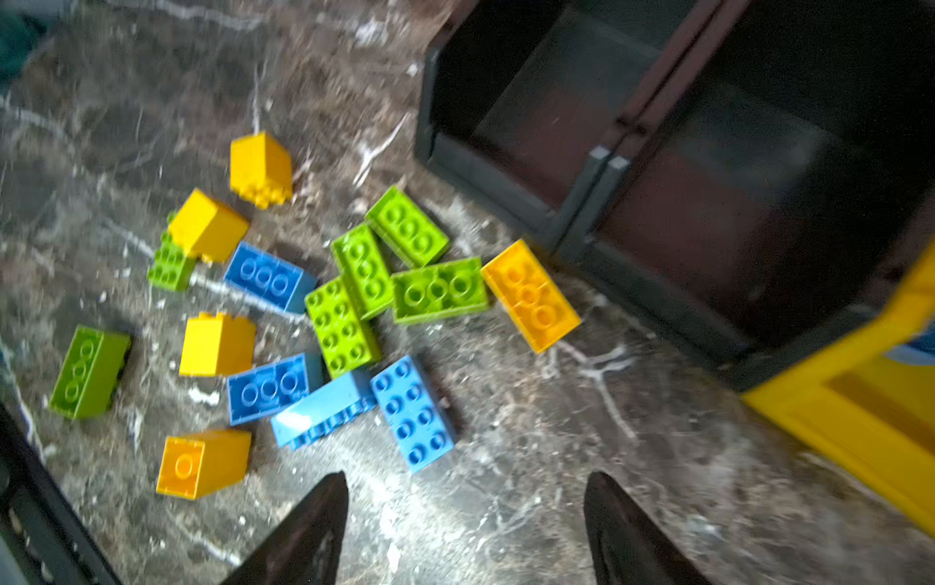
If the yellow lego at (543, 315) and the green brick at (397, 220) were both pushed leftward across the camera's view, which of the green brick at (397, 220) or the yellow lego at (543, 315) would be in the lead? the green brick
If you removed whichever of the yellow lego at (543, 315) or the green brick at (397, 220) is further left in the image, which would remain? the yellow lego
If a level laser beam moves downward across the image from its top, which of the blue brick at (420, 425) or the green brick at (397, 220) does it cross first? the green brick
